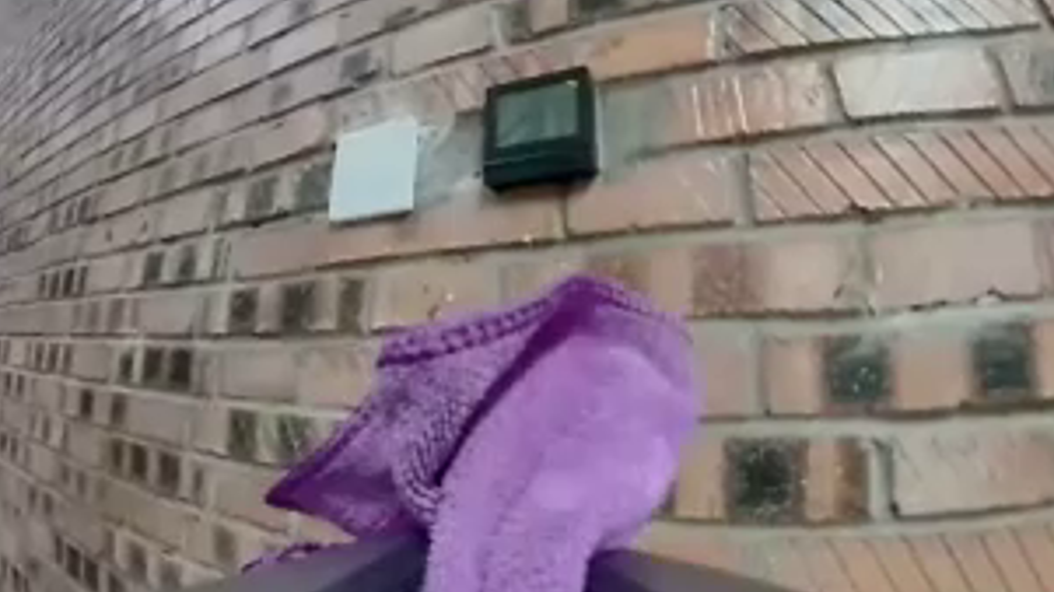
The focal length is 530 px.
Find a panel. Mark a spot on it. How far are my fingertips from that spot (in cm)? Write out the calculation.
Where the fingertips would meet: pixel (454, 523), depth ≈ 10.7 cm
Panel: pixel (544, 131), depth ≈ 38.8 cm
Forward = object depth - fingertip depth = 38.8 - 10.7 = 28.1 cm
Right of the fingertips ≈ 5.0 cm
Down from the fingertips ≈ -16.0 cm
Straight-line distance = √(forward² + right² + down²) = √(28.1² + 5.0² + (-16.0)²) = 32.7 cm
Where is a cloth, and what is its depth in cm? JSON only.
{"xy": [502, 576], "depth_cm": 8.6}
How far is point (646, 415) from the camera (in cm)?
10.8
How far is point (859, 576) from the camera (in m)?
0.24
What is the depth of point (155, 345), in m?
0.59
